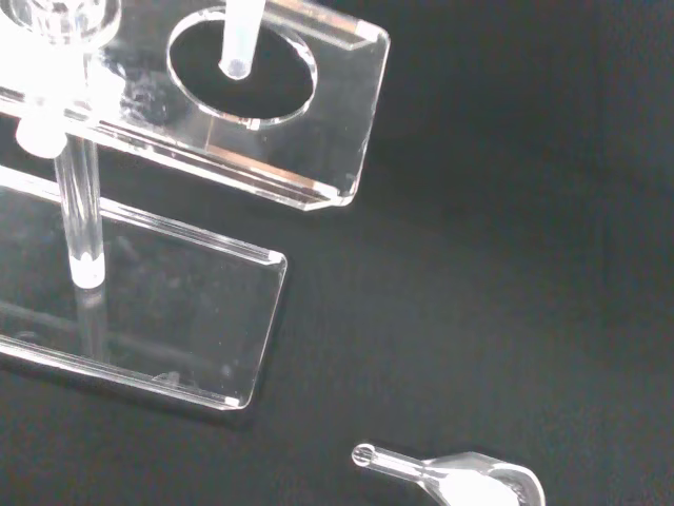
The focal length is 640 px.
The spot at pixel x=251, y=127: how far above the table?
Its height is 186 millimetres.

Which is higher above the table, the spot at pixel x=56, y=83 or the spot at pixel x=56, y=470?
The spot at pixel x=56, y=83 is higher.

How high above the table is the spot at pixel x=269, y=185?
It's 182 millimetres up.

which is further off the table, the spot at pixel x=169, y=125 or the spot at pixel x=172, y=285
It's the spot at pixel x=169, y=125.

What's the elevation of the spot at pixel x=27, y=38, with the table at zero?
Its height is 185 millimetres.

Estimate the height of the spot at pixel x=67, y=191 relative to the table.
Its height is 96 millimetres.

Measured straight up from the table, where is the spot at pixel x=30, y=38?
It's 185 millimetres up.

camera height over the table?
The camera is at 334 millimetres.

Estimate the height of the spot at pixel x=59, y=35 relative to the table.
It's 186 millimetres up.

